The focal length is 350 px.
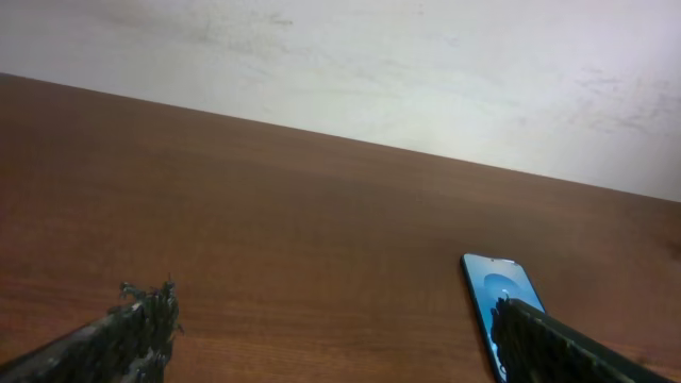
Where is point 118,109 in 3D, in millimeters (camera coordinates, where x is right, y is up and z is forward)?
(-354, 132, 544)

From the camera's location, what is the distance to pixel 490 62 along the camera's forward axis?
0.565 m

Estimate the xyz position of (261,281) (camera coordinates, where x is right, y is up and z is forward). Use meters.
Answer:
(-0.074, -0.083, 0.320)

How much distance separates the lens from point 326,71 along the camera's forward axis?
0.570 m

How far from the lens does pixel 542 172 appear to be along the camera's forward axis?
681 mm

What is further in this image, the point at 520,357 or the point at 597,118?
the point at 597,118

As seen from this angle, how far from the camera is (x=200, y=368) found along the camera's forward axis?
24.3 cm

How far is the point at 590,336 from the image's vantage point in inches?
13.69

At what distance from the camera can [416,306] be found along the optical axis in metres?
0.333

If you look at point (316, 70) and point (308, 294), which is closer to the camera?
point (308, 294)

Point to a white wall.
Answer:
[426, 64]

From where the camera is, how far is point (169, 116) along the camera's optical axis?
0.558 meters

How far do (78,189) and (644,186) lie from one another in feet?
3.165

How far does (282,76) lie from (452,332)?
45.7 cm

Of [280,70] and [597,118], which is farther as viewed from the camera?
[597,118]

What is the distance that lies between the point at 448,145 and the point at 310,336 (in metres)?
0.475

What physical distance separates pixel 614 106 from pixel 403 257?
0.524m

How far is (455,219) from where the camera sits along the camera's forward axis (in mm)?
481
